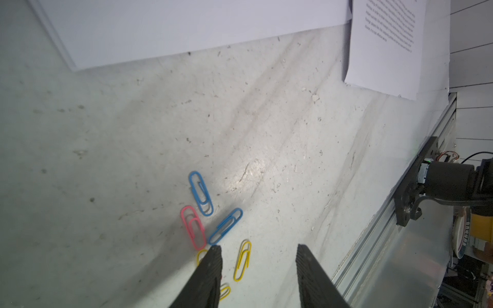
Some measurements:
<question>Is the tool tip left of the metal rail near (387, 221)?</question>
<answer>yes</answer>
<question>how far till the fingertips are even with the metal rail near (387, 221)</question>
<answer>5.5 inches</answer>
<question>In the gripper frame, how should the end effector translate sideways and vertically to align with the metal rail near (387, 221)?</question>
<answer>right by 8.3 inches, down by 5.0 inches</answer>
